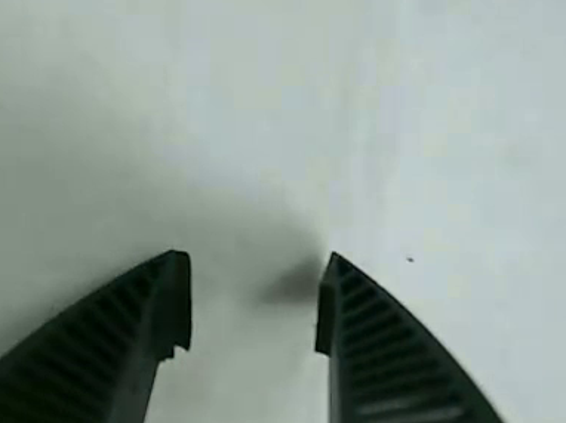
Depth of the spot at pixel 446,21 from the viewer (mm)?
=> 130 millimetres
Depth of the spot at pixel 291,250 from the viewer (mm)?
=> 129 millimetres
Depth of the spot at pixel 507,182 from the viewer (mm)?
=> 139 millimetres
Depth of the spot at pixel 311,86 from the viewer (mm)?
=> 125 millimetres
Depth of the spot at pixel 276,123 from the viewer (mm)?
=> 124 millimetres
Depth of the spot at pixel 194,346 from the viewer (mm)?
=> 127 millimetres
